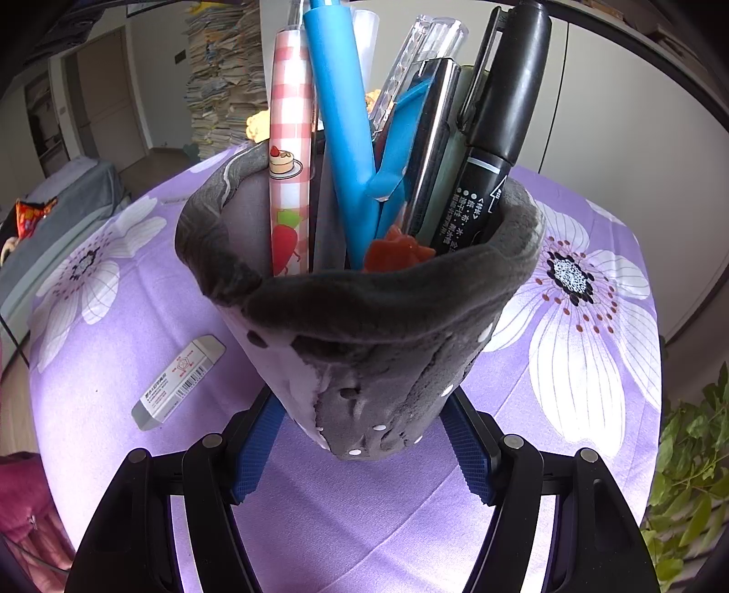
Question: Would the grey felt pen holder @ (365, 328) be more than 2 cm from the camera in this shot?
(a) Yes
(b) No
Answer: a

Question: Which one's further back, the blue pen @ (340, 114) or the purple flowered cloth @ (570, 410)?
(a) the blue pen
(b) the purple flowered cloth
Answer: b

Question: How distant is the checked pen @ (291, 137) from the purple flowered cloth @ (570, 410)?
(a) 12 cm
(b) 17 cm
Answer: b

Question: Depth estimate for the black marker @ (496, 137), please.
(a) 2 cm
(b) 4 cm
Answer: b

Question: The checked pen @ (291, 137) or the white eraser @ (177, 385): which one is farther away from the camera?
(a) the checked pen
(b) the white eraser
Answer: b

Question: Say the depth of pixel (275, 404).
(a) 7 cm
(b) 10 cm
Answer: b

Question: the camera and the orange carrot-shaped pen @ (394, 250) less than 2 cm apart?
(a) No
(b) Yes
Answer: a

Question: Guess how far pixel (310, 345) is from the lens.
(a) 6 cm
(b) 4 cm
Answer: b

